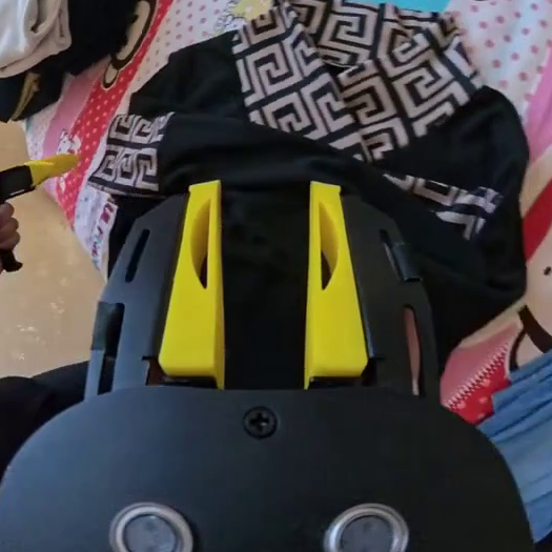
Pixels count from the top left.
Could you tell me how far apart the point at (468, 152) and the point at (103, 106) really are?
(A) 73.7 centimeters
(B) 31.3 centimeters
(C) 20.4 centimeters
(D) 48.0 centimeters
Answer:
D
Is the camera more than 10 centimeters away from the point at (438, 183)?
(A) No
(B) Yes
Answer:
B
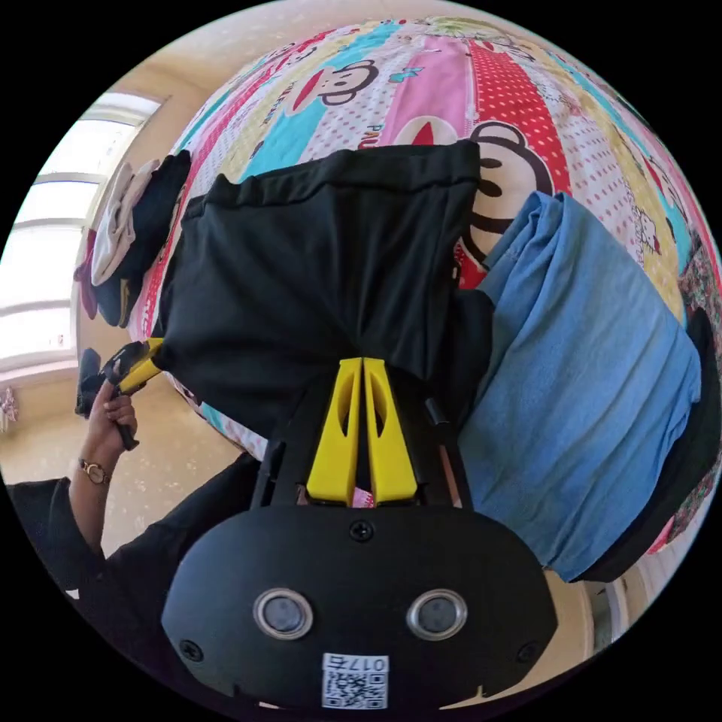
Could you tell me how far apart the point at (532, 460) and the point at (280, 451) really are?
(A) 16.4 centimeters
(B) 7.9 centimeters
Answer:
A
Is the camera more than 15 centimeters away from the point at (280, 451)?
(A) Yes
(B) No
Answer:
B
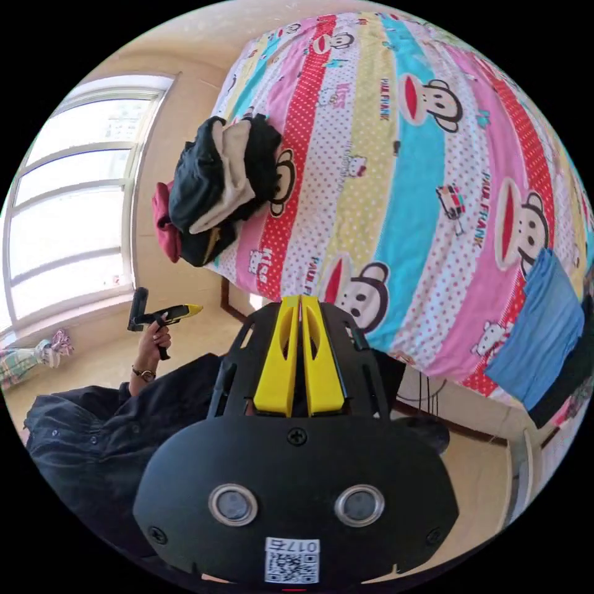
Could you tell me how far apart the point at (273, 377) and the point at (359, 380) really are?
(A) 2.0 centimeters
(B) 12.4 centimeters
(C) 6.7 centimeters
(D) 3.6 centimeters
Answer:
D
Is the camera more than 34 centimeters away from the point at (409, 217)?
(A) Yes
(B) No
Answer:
B
